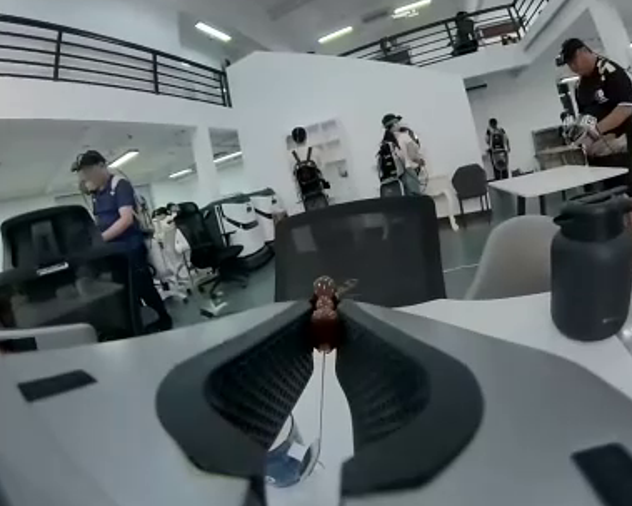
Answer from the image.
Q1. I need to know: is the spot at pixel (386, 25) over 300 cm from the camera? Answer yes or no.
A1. Yes

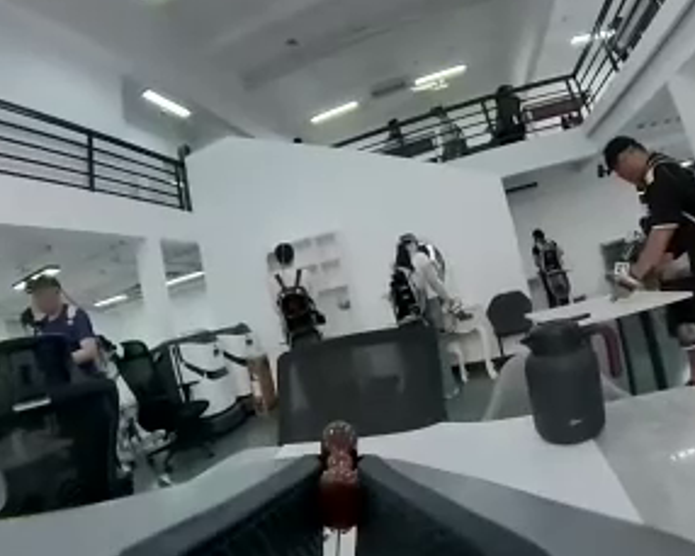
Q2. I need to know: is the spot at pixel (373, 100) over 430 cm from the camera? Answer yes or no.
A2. Yes

